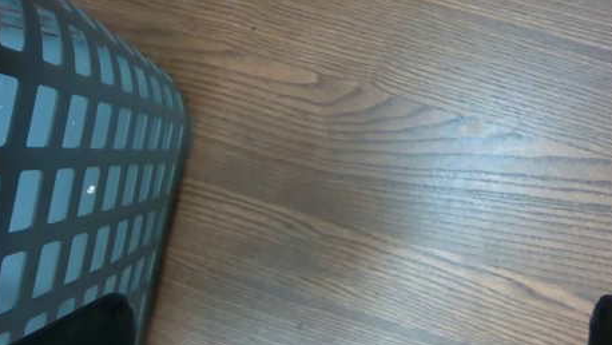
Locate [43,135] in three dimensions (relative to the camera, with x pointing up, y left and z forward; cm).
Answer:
(1.7, 12.1, 21.5)

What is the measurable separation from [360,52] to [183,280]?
26.1 cm

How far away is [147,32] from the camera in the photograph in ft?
1.358

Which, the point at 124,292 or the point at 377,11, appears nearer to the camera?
the point at 124,292

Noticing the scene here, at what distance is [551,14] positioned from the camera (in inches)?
13.96

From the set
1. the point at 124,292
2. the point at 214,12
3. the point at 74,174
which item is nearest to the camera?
the point at 74,174

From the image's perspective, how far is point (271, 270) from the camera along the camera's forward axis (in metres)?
0.400

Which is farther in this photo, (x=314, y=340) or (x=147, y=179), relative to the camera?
(x=314, y=340)

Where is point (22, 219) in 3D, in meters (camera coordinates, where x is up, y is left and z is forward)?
(-0.022, 0.129, 0.213)

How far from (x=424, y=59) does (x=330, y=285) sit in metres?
0.218

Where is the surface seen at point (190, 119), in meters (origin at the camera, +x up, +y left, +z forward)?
(0.048, 0.104, 0.410)

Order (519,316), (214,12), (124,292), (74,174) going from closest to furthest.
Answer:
(74,174)
(124,292)
(519,316)
(214,12)

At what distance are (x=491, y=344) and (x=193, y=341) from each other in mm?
270

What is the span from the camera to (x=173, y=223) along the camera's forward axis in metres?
0.413

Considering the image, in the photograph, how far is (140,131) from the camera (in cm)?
30.8

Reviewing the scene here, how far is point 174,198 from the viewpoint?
1.322 feet

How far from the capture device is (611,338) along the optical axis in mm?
79

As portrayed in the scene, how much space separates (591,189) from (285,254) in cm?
27.7

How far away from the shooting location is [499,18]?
1.188 feet

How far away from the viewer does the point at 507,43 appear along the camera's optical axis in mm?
362

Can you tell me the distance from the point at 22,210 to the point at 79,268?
69 millimetres

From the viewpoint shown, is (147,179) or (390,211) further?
(390,211)

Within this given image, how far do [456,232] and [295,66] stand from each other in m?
0.206
